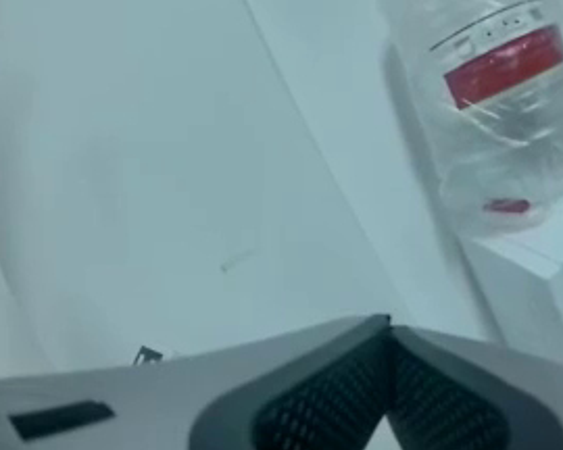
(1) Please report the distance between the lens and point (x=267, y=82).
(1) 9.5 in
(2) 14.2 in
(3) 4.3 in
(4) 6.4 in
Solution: 2
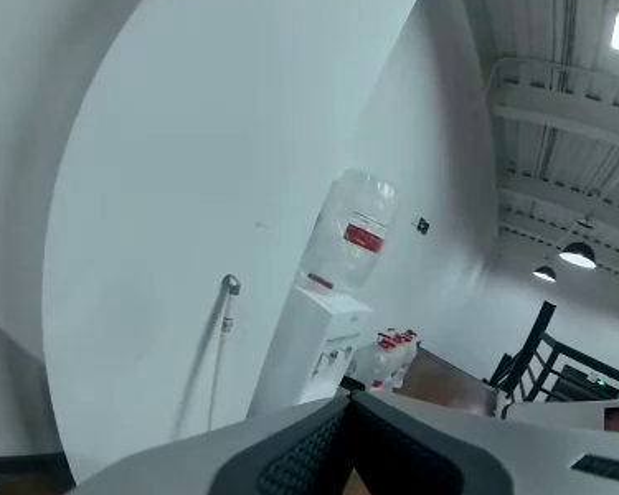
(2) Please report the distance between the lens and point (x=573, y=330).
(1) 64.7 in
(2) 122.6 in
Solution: 2
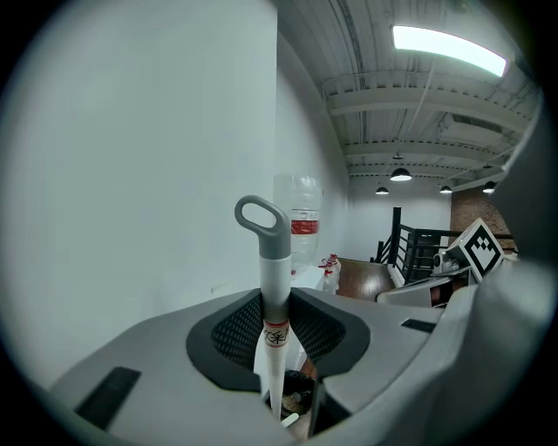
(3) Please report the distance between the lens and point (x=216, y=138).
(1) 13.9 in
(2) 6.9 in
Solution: 2
